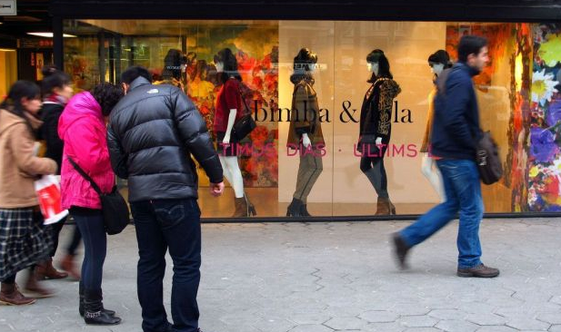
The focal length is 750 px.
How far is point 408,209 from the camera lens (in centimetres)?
899

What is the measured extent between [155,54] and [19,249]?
11.8 ft

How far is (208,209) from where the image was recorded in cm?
887

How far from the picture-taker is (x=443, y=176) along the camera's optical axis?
20.4 ft

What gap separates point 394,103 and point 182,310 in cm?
493

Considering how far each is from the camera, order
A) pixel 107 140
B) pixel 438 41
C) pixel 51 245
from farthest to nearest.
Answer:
pixel 438 41 → pixel 51 245 → pixel 107 140

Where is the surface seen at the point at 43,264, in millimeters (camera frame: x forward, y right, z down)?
(6203, -1958, 814)

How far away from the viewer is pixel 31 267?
18.8ft

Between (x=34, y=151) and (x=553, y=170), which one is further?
(x=553, y=170)

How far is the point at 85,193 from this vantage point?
510 centimetres

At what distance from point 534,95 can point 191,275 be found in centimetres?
572

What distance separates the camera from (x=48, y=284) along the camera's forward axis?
243 inches

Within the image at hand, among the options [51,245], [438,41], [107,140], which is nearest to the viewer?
[107,140]

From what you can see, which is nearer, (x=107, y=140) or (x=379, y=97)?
(x=107, y=140)

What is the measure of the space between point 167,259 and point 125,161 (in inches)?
102

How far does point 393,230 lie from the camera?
8299 mm

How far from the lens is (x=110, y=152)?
4.67 meters

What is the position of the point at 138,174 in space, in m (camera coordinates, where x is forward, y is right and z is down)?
(4.51, -0.85, 0.05)

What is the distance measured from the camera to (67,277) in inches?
250

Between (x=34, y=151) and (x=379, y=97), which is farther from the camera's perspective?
(x=379, y=97)

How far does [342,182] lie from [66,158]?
4358 mm

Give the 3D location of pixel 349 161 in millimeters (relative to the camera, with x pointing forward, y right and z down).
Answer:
(8931, 820, -49)

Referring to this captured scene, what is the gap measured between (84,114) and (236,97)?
380 cm
